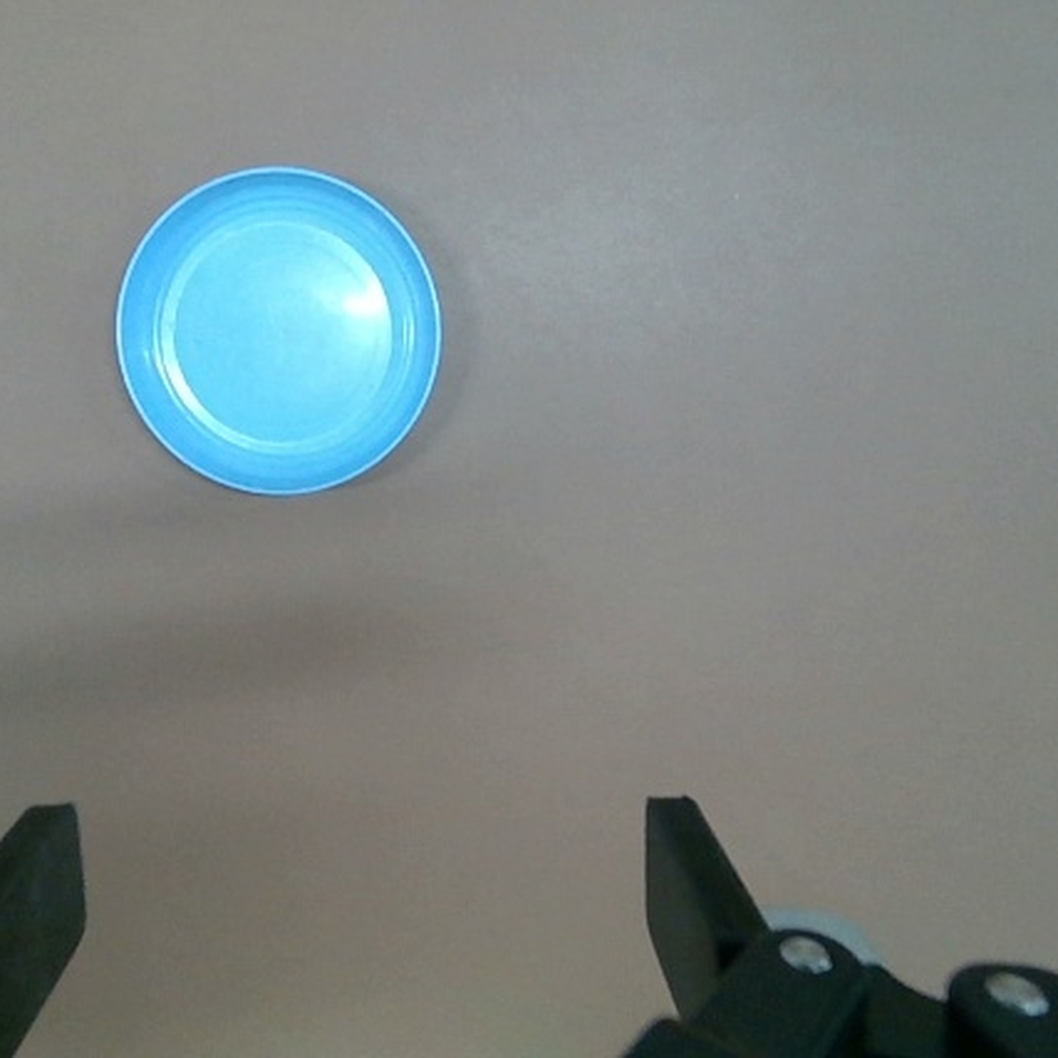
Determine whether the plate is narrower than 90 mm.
nope

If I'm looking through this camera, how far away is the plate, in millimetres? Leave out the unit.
594

